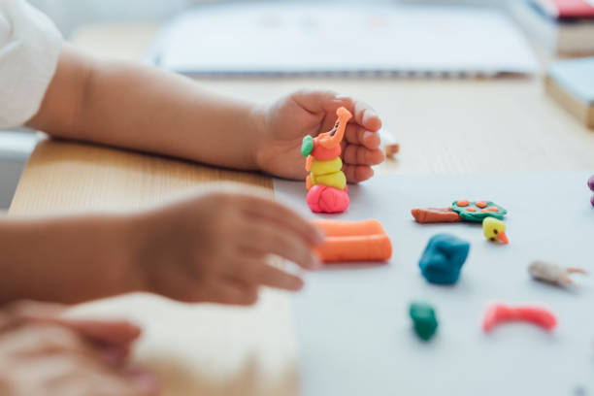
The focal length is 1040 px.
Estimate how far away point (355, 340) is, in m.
0.52
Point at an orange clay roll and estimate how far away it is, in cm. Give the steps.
Location: (355, 248)
Edge pixels: (316, 250), (391, 247)
Apparent size = sqrt((391 - 316)^2 + (250 - 247)^2) = 75 px
Physical size: about 4.2 cm
Distance from the camera = focal length * physical size / apparent size = 1040 * 4.2 / 75 = 58.2 cm
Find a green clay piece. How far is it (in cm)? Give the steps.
Location: (478, 210)
Edge pixels: (451, 208), (507, 213)
Apparent size = sqrt((507 - 451)^2 + (213 - 208)^2) = 56 px
Physical size: about 3.4 cm
Distance from the camera = focal length * physical size / apparent size = 1040 * 3.4 / 56 = 63.1 cm
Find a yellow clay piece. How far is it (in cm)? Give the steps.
Location: (330, 180)
Edge pixels: (311, 179), (346, 181)
Apparent size = sqrt((346 - 311)^2 + (181 - 179)^2) = 35 px
Physical size: about 2.1 cm
Distance from the camera = focal length * physical size / apparent size = 1040 * 2.1 / 35 = 62.4 cm
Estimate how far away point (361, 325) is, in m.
0.53
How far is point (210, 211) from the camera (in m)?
0.49
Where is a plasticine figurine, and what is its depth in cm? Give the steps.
Location: (326, 168)
Edge pixels: (324, 212), (339, 108)
Apparent size = sqrt((339 - 324)^2 + (212 - 108)^2) = 105 px
Physical size: about 6.4 cm
Distance from the camera = focal length * physical size / apparent size = 1040 * 6.4 / 105 = 63.4 cm
